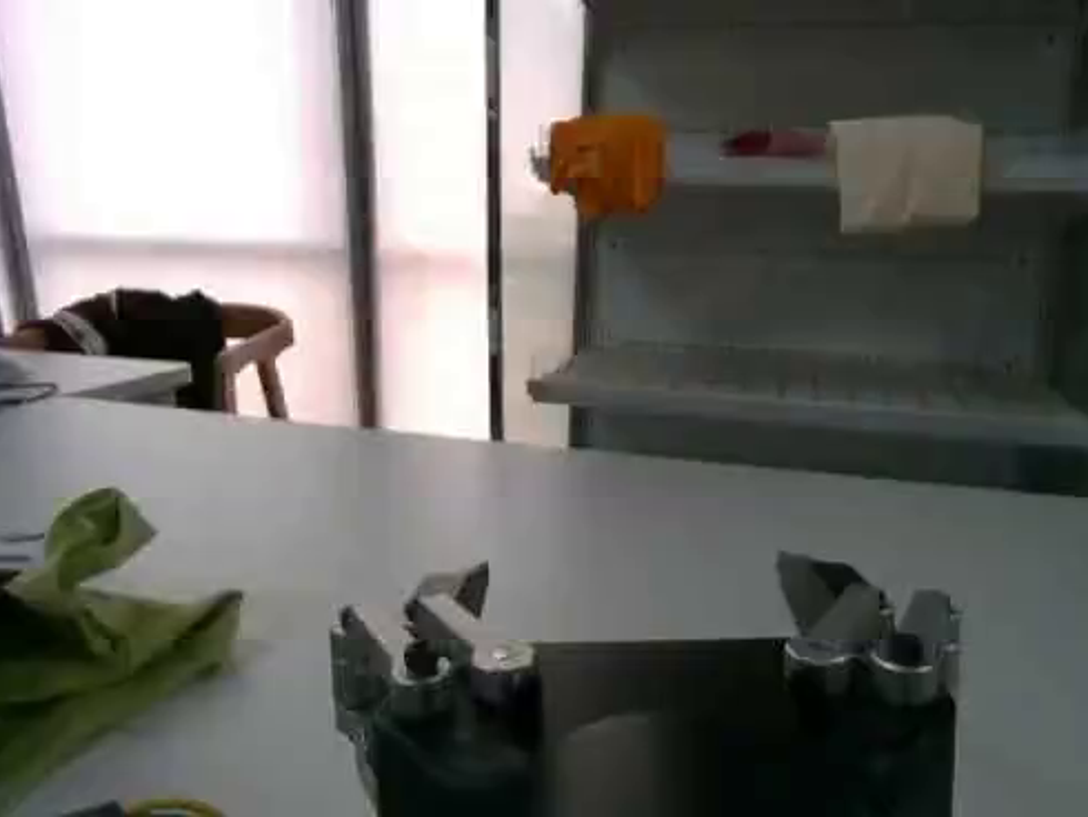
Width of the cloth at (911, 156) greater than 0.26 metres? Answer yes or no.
no
